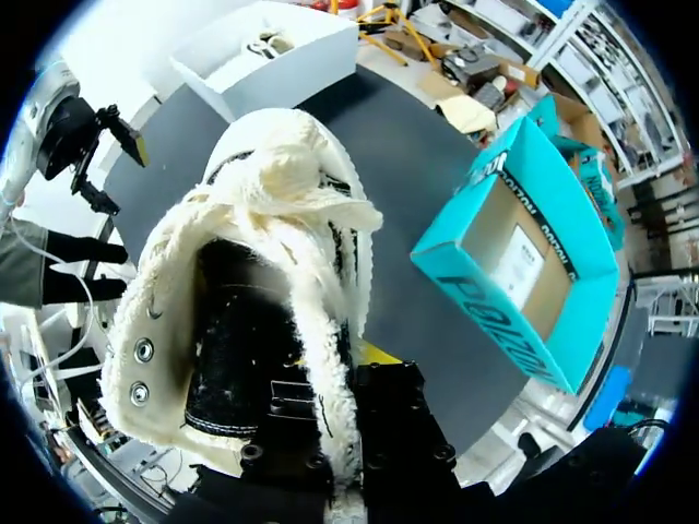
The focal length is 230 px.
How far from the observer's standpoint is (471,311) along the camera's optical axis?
1.086 ft

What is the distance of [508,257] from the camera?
371 mm

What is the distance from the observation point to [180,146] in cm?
36.5

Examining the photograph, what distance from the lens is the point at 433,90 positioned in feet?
3.931

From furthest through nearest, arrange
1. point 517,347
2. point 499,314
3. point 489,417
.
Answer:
point 489,417 → point 517,347 → point 499,314

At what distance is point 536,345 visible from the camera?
0.710 feet

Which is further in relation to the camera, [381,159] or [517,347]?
[381,159]

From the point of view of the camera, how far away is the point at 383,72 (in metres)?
1.252

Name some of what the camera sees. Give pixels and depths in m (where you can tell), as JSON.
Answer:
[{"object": "teal shoebox", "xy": [524, 251], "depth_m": 0.373}, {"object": "shoe", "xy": [250, 272]}]

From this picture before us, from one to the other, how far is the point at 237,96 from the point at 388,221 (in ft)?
1.053

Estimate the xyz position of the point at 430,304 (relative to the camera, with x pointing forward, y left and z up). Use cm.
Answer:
(35.9, -13.3, -7.4)

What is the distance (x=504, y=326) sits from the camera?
0.872 feet

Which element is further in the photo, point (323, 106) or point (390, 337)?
point (323, 106)

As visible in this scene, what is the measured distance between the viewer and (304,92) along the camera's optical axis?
36.1 centimetres

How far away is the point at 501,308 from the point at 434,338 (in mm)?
151

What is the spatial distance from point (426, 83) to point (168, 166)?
5.312 feet

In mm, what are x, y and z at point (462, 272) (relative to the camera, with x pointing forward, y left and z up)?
(247, -131, -15)

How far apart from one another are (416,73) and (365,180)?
161.5 centimetres
